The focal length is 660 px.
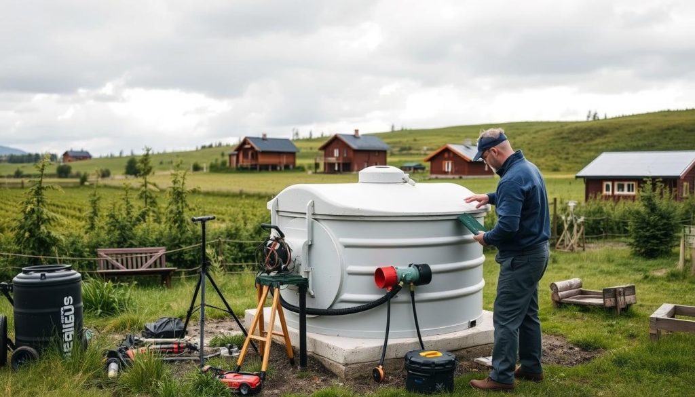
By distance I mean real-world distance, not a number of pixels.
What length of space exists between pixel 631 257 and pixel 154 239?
11.6m

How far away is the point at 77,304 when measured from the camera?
6.82 m

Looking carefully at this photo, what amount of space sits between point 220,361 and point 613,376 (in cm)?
393

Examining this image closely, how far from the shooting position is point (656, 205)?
54.6 ft

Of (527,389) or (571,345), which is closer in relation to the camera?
(527,389)

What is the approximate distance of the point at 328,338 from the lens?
6.79m

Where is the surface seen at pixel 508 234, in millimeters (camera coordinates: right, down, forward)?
(1396, 313, 5727)

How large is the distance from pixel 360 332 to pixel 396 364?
0.50 meters

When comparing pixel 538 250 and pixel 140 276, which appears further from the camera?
pixel 140 276

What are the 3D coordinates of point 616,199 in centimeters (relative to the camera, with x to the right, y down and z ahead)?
(1315, 3, 3216)

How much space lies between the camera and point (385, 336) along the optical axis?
637 centimetres

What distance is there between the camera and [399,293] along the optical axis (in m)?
6.79

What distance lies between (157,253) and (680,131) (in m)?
59.8

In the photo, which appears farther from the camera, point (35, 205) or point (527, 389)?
point (35, 205)

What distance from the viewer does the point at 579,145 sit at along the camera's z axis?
68.1m

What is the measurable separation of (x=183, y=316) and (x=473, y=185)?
37330 mm

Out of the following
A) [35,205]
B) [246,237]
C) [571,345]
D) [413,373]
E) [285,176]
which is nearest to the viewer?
[413,373]

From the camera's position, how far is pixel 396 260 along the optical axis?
669cm

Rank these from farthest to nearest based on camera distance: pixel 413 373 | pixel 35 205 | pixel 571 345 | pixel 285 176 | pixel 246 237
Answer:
1. pixel 285 176
2. pixel 246 237
3. pixel 35 205
4. pixel 571 345
5. pixel 413 373

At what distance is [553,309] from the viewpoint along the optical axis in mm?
9617

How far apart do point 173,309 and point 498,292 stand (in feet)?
18.0

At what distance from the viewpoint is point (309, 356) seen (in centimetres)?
693

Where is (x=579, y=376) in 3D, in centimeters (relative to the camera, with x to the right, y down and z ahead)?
(227, 174, 643)
